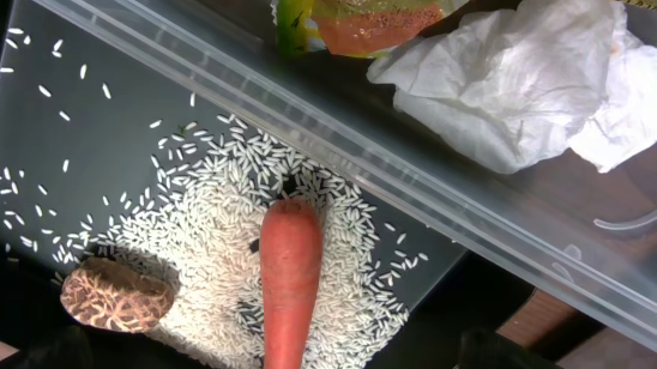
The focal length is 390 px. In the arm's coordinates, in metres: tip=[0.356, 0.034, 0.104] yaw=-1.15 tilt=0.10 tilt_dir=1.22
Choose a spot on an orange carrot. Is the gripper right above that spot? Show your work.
Orange carrot: pixel (290, 233)
Spot straight below the gripper: (288, 211)
Gap right in the picture: about 0.002 m
Gap up in the picture: about -0.008 m
Picture right, in the arm's axes = (cos(yaw), sin(yaw)) = (cos(-1.15), sin(-1.15)) = (0.408, -0.913)
Picture up, in the arm's axes = (-sin(yaw), cos(yaw)) = (0.913, 0.408)
Move = gap right * picture right + gap up * picture up = 0.002 * (0.408, -0.913) + (-0.008) * (0.913, 0.408) = (-0.006, -0.005) m
Target = tip + move = (0.356, 0.034) + (-0.006, -0.005) = (0.350, 0.029) m
Distance to move = sqrt((-0.006)^2 + (-0.005)^2) = 0.008 m
Lined up (within 0.02 m)? 0.008 < 0.02, so yes
